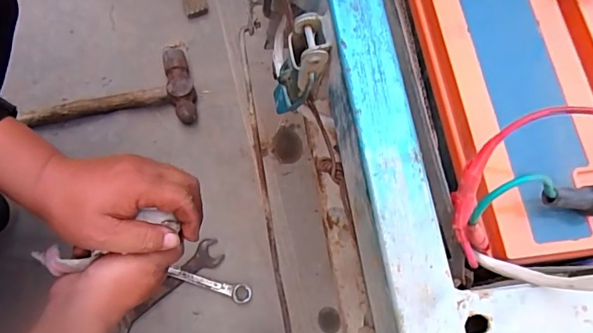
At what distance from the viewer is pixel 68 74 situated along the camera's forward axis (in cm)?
70.2

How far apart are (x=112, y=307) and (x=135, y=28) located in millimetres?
541

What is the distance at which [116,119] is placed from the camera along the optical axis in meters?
0.698

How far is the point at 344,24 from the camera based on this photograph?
9.49 inches

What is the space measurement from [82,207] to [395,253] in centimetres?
23.7

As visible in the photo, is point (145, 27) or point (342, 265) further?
point (145, 27)

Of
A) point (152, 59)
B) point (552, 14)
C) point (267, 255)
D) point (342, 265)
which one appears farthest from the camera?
point (152, 59)

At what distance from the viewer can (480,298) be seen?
209 mm

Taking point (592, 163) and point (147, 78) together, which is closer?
point (592, 163)

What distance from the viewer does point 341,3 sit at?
0.246 m

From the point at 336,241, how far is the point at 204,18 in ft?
1.709

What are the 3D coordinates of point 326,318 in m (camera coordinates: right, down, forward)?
(0.042, 0.222, 0.655)

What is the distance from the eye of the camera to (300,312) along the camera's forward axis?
26.02 inches

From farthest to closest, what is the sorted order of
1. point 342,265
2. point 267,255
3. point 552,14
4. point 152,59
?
point 152,59, point 267,255, point 342,265, point 552,14

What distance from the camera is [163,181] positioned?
0.359m

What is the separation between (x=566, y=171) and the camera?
10.16 inches

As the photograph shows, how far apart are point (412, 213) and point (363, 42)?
9.2 cm

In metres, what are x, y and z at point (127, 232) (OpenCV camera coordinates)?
(-0.133, 0.052, 0.336)

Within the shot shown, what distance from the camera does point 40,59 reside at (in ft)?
2.299

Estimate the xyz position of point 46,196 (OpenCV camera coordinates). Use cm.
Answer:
(-19.2, 2.3, 32.2)

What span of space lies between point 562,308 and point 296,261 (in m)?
0.484

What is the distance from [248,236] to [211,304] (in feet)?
0.369
